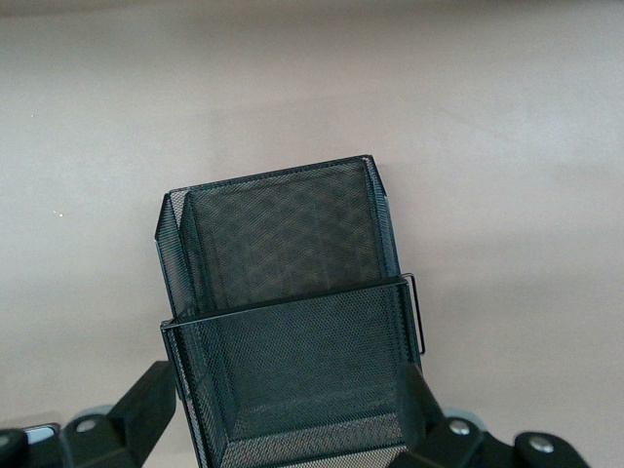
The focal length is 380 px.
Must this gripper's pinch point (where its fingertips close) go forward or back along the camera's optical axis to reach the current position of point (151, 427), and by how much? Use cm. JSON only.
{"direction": "back", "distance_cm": 3.7}

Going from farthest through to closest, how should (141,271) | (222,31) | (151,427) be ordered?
(141,271) → (222,31) → (151,427)

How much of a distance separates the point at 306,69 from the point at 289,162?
0.122 m

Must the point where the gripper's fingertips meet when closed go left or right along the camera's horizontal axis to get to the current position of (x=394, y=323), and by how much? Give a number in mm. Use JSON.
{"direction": "right", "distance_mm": 105}

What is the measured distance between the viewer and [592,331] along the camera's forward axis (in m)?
0.533

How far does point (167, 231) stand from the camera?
41.1 cm

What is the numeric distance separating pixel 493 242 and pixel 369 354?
0.758 ft

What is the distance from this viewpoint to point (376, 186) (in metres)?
0.424

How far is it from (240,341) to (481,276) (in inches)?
13.59

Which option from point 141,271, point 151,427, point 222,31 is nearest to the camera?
point 151,427

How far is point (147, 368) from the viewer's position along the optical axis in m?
0.531

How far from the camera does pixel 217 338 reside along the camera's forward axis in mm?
501

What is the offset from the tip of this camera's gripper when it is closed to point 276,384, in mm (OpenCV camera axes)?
(-42, 148, 361)

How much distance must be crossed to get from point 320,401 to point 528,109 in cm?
48.7

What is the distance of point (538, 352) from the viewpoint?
0.535m

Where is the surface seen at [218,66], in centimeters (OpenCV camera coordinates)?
(-12.4, -21.9, 48.8)

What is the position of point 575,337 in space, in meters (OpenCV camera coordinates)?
(0.373, 0.146, 0.533)

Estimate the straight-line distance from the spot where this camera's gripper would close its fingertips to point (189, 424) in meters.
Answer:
0.293

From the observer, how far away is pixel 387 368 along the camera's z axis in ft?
1.703

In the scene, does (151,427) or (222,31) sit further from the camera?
(222,31)

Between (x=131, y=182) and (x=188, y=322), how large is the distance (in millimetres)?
243

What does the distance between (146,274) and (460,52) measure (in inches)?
20.26

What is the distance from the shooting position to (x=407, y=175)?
19.93 inches

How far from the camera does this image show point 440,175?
0.507m

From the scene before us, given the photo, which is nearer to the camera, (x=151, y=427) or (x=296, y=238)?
(x=151, y=427)

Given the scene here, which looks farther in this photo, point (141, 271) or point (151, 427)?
point (141, 271)

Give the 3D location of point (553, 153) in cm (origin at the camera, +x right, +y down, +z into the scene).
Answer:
(32.3, -11.1, 50.5)
